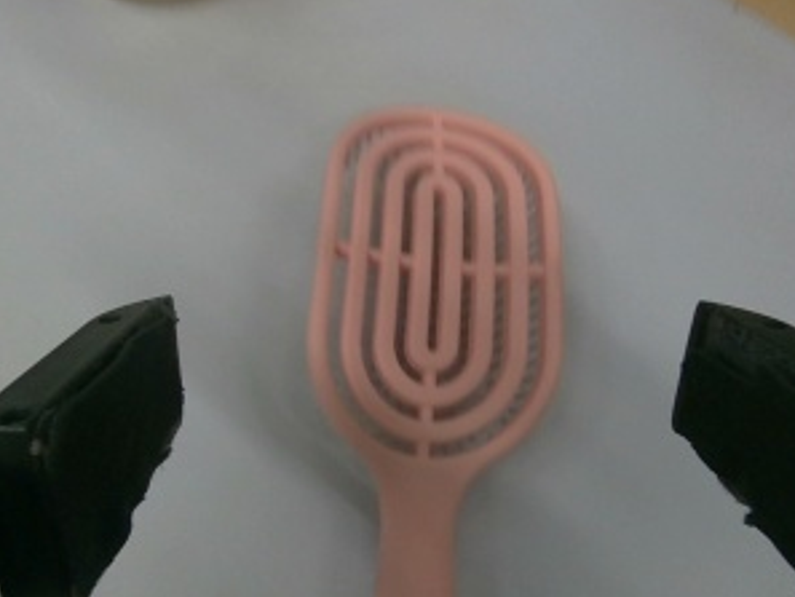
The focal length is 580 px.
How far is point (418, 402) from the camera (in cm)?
16.3
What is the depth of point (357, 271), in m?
0.166
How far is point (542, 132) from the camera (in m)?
0.227
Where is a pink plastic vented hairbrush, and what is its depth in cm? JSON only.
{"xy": [437, 279], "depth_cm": 17.5}
